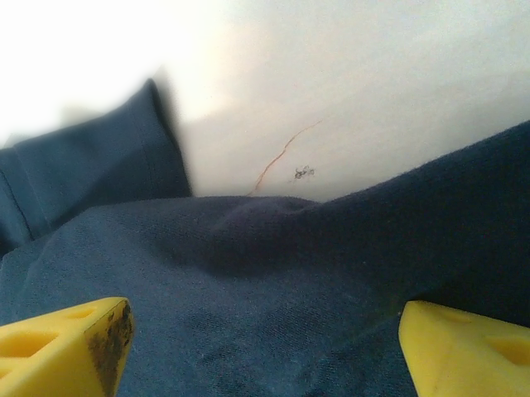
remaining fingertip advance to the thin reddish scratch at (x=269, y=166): 39 millimetres
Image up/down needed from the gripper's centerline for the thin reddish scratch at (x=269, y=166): up
